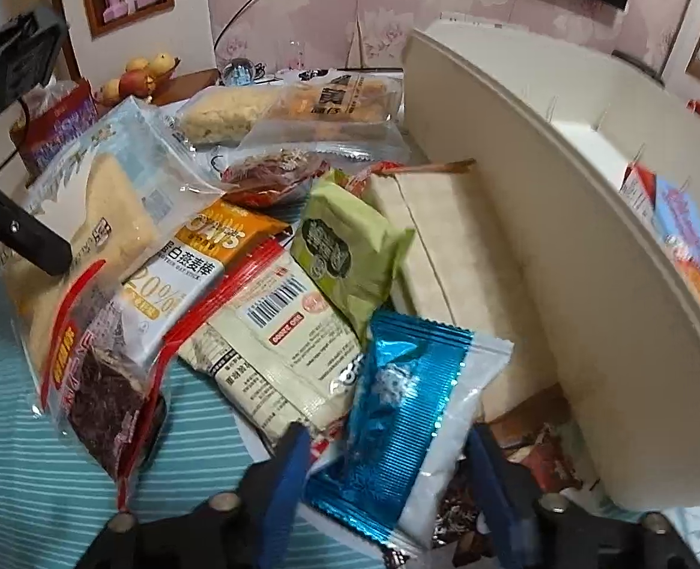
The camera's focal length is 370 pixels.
Is point column 565, row 80 further away from the camera than point column 509, row 137? Return a boolean.
True

So how far away from us is point column 172, row 242 in this picture? Measure in m.
I'd say 0.171 meters.

In the actual world, point column 215, row 164 is how far from point column 565, row 80? Measure in m.
That's roughly 0.306 meters.

Checking: how far is point column 509, row 137 from point column 591, row 465? Measure in m.
Looks like 0.142 meters.

Taking depth into account, what's the distance between point column 172, row 242 and point column 454, row 506? Measure in m.
About 0.172 meters.

Tell me by how much point column 454, row 506 is farther from the camera than point column 630, row 547. Measure in m.
Just about 0.057 meters.

